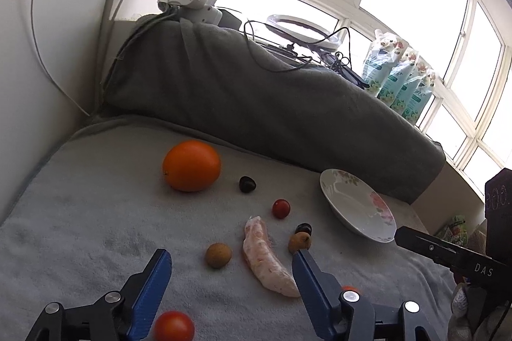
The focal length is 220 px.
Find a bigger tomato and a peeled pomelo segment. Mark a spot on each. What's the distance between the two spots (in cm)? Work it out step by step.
Bigger tomato: at (173, 330), depth ≈ 13.6 cm
Peeled pomelo segment: at (265, 261), depth ≈ 21.4 cm
Difference across the image ≈ 8.2 cm
Depth difference = 21.4 - 13.6 = 7.8 cm
Total distance = √(difference across the image² + depth difference²) = √(8.2² + 7.8²) = 11.3 cm
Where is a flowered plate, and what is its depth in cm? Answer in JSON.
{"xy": [357, 203], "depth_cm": 39.3}
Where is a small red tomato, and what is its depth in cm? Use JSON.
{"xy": [280, 209], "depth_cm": 29.3}
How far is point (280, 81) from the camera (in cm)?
30.4
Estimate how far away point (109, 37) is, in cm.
27.3
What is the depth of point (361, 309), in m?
0.06
